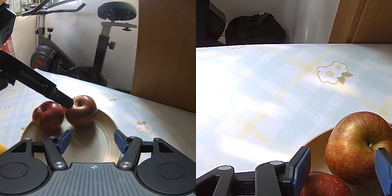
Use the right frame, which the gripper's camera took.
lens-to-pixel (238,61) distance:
331 mm
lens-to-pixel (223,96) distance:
295 mm
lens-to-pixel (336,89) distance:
315 mm
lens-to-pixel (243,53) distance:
341 mm
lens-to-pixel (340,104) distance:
301 mm
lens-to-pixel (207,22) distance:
672 mm
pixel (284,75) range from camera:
323 mm
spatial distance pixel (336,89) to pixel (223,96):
147 mm
